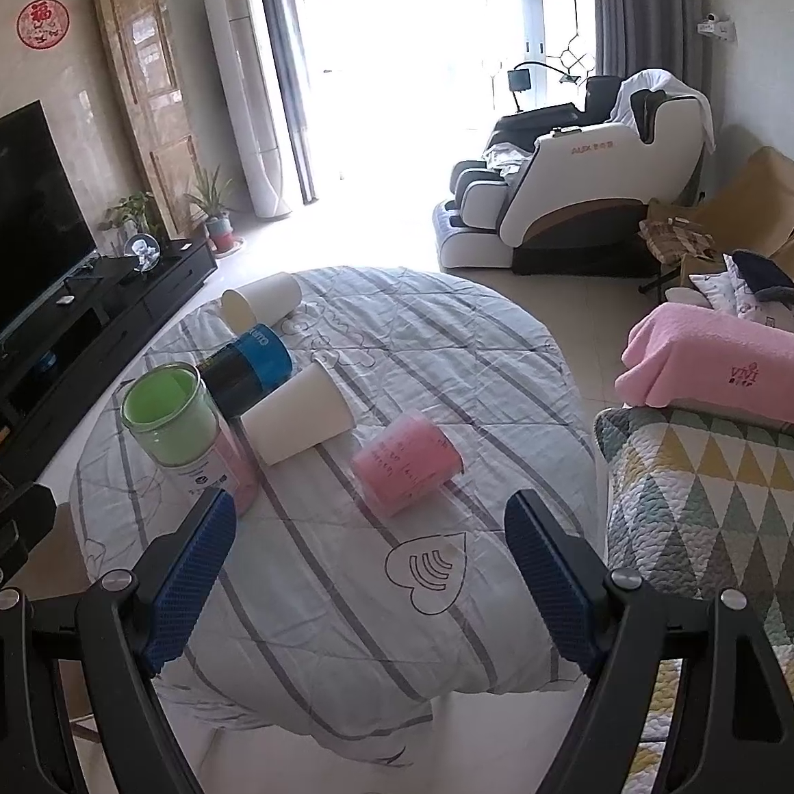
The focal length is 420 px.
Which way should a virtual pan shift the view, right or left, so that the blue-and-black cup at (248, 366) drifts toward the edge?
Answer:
Right
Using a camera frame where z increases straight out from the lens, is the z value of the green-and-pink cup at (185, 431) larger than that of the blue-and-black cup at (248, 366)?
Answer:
No
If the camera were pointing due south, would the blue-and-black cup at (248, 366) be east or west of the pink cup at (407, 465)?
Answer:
East
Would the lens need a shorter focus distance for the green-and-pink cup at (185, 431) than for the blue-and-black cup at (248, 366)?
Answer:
Yes
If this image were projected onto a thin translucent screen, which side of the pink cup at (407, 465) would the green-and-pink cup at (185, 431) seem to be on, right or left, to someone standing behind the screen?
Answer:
Right
